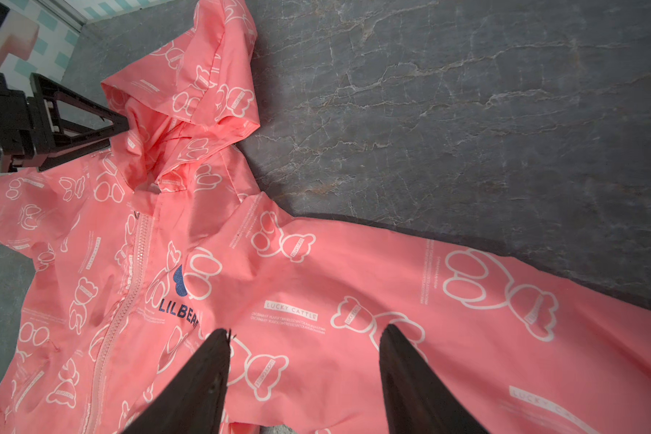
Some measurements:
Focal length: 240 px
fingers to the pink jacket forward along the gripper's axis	0.176m.
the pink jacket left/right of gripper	Left.
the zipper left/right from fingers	Left: 0.208m.
